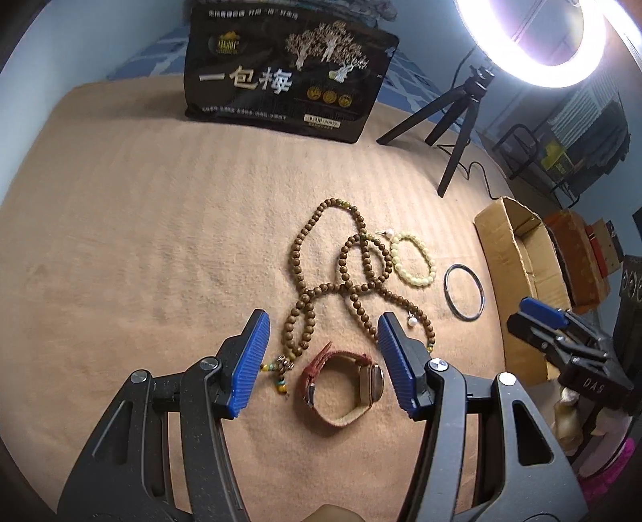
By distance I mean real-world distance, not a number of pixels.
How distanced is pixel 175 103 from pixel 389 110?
37.2 centimetres

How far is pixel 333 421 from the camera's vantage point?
0.492 ft

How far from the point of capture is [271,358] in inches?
6.59

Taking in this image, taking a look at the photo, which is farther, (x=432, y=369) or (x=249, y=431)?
(x=249, y=431)

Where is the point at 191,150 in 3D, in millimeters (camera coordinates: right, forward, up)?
(-141, 227, 112)

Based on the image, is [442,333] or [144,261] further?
[442,333]

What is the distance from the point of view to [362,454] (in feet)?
0.486

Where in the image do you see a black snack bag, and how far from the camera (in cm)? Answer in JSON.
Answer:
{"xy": [289, 76], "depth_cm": 23.4}

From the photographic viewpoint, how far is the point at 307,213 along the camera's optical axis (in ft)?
0.776

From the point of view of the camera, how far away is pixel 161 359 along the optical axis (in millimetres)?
139

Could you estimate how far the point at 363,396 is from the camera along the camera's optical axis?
0.537 feet

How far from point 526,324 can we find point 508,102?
2.234m

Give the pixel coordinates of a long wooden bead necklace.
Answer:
[341, 277]

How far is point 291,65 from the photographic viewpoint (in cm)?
22.4

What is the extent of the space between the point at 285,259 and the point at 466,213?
295mm

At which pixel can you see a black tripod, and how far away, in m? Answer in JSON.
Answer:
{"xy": [465, 129], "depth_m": 0.271}

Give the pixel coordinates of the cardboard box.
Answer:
(518,249)

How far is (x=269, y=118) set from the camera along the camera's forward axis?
0.270 m

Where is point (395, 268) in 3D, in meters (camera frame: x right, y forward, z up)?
(0.074, 0.239, -0.015)

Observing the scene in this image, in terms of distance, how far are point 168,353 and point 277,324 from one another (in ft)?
0.288

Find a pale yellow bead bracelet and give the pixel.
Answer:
(413, 261)

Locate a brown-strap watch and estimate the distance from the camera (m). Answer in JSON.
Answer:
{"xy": [345, 386], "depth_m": 0.173}
